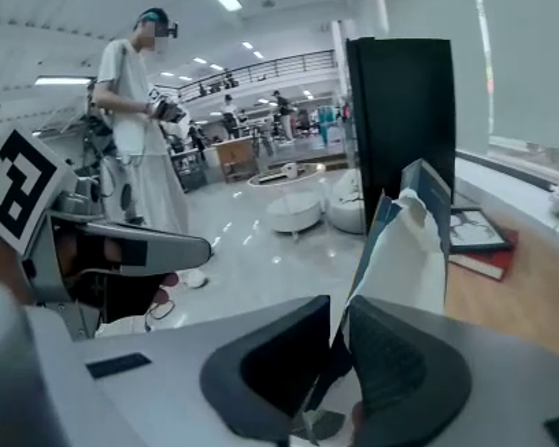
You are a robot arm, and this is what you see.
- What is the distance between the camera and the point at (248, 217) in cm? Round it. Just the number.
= 220
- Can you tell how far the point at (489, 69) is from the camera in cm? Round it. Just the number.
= 52
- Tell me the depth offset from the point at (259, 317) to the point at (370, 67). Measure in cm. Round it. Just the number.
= 44
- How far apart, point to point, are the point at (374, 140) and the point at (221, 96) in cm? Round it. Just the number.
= 524
